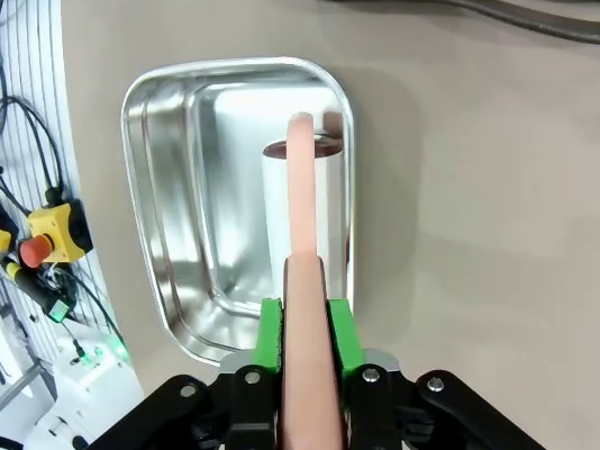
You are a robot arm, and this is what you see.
**Question:** Out of the spot at pixel (x=437, y=45) and the salmon-pink handle at (x=305, y=288), which one is the farther away?
**Answer:** spot at pixel (x=437, y=45)

**Question:** Tell which is farther away: the spot at pixel (x=54, y=214) or the spot at pixel (x=145, y=84).
**Answer:** spot at pixel (x=54, y=214)

**Question:** Q: distance between the salmon-pink handle at (x=305, y=288) and the spot at pixel (x=437, y=45) in cm? Number only.
**Answer:** 14.3

**Question:** What is the depth value of the spot at pixel (x=480, y=189) in cm? Number only.
**Answer:** 21.3

**Question:** Between the spot at pixel (x=388, y=98) and the spot at pixel (x=243, y=131), what's closest to the camera?
**Answer:** spot at pixel (x=388, y=98)

**Question:** If I'm looking through this camera, how far away is the spot at pixel (x=571, y=261) in cm? Number only.
**Answer:** 20.8

